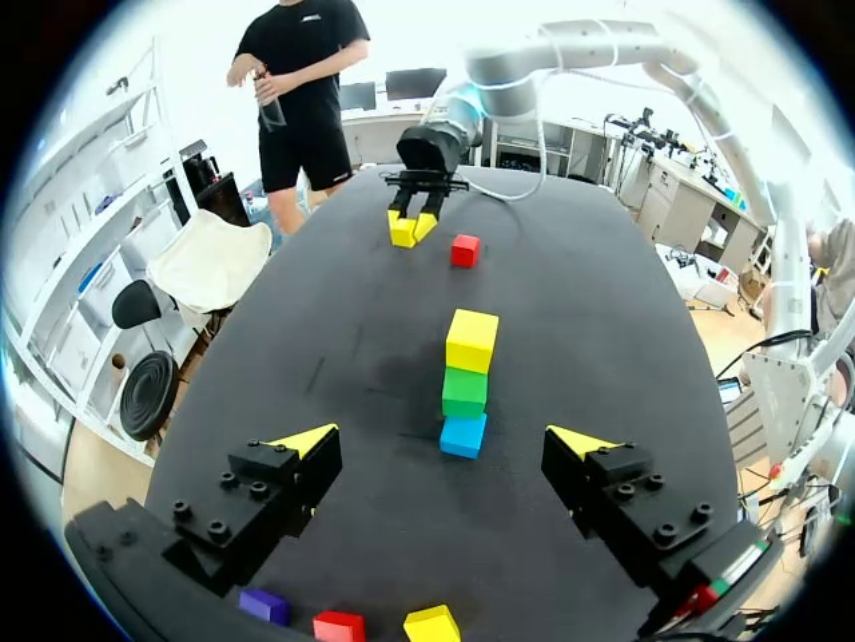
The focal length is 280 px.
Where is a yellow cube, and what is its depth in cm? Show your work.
Pixel: (470, 341)
Edge pixels: (465, 368), (476, 312)
Apparent size = sqrt((476 - 465)^2 + (368 - 312)^2) = 57 px
Physical size: about 4.0 cm
Distance = focal length * physical size / apparent size = 280 * 4.0 / 57 = 19.6 cm
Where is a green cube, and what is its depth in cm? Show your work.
Pixel: (464, 388)
Edge pixels: (442, 391), (486, 397)
Apparent size = sqrt((486 - 442)^2 + (397 - 391)^2) = 44 px
Physical size: about 3.0 cm
Distance = focal length * physical size / apparent size = 280 * 3.0 / 44 = 19.1 cm
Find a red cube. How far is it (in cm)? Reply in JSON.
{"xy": [468, 246], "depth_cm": 35.0}
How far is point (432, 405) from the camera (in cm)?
24.6
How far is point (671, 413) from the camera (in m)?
0.221
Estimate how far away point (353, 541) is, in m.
0.166
